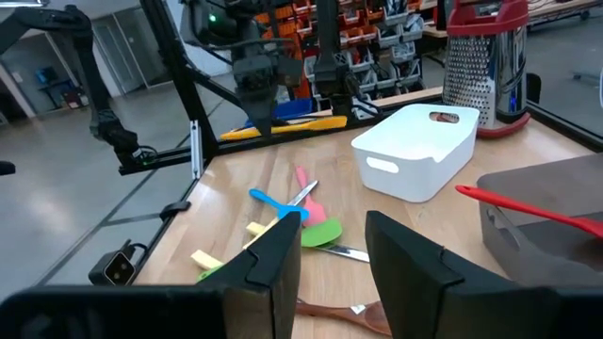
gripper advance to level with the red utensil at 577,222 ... 170 mm
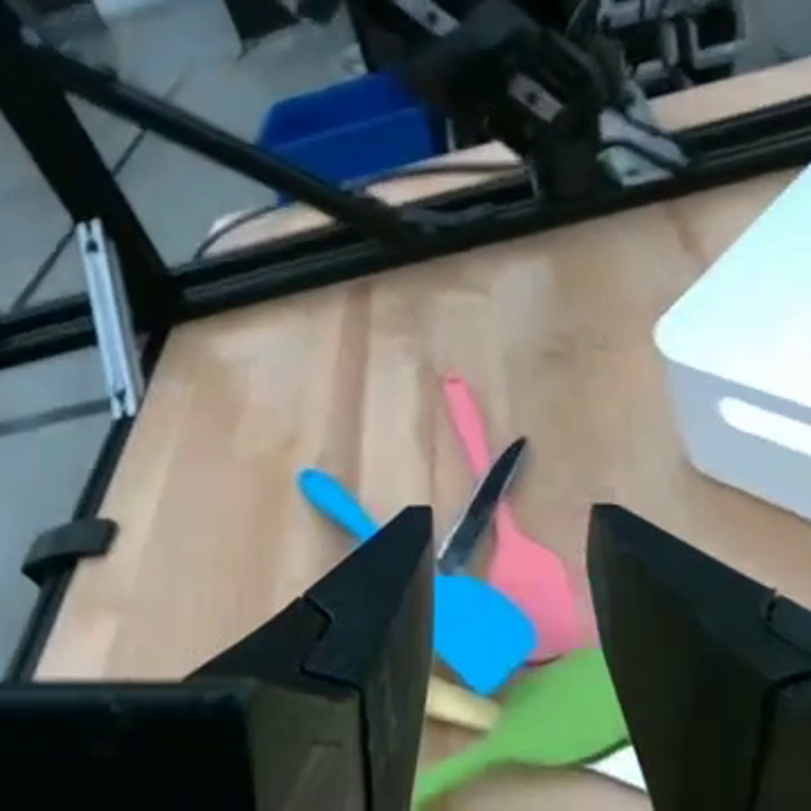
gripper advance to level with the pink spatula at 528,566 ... 210 mm
